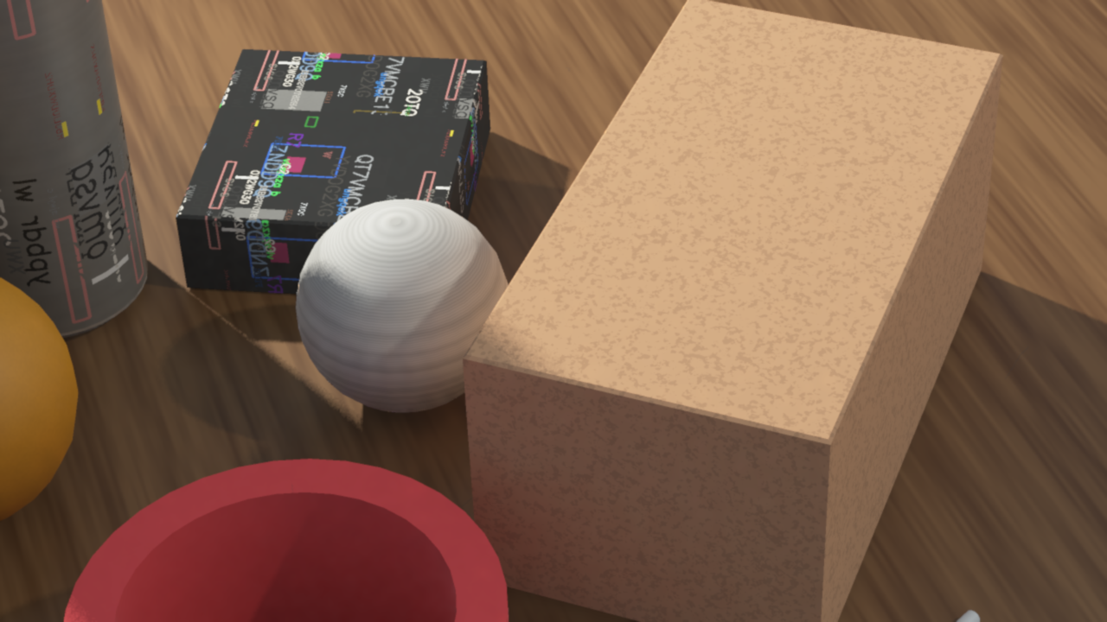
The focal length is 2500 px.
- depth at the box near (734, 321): 58.5 centimeters
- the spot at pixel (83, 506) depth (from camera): 65.2 centimeters
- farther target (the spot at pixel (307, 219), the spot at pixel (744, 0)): the spot at pixel (744, 0)
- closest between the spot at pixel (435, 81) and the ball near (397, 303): the ball near (397, 303)
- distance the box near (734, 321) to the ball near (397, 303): 9.8 centimeters
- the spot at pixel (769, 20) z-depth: 68.2 centimeters
